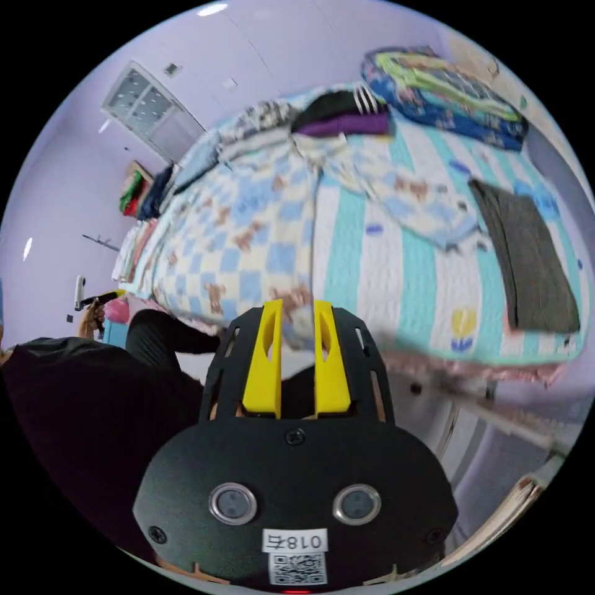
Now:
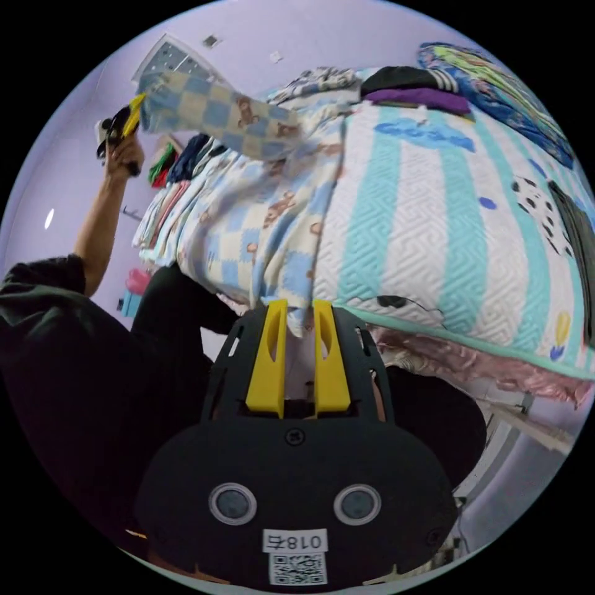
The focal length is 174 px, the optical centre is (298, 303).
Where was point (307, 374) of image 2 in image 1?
hidden
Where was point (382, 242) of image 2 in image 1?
[282, 279]
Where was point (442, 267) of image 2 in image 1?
[320, 292]
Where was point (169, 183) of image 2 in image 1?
[140, 221]
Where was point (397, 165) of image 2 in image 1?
[302, 211]
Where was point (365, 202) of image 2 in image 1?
[273, 250]
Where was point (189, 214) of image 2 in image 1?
[161, 253]
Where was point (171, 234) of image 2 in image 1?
[147, 271]
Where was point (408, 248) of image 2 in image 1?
[298, 281]
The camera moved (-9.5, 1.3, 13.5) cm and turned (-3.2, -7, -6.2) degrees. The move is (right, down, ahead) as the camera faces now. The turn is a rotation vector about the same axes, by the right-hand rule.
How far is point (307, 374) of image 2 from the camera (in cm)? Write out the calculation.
Match in image 1: hidden, so can't triangulate
Depth ~ 77.1 cm
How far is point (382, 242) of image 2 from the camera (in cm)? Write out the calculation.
Match in image 1: (282, 279)
Lens distortion: too large to triangulate
Depth ~ 20.7 cm
